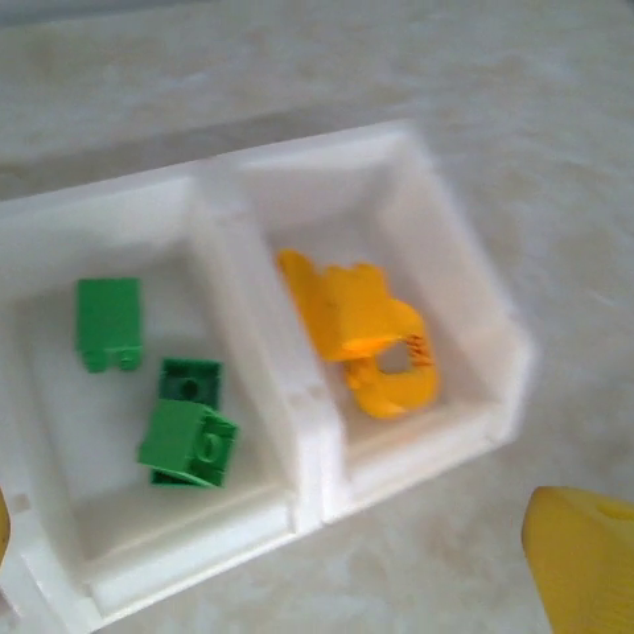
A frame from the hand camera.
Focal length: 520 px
Q: Say the green lego at column 108, row 317 is blown rightward. Does it drift toward the middle or the edge of the image?
[A] the middle
[B] the edge
A: [A] the middle
Q: Is the claim 'the green lego at column 108, row 317 is not on the right side of the photo' correct?
[A] no
[B] yes
A: [B] yes
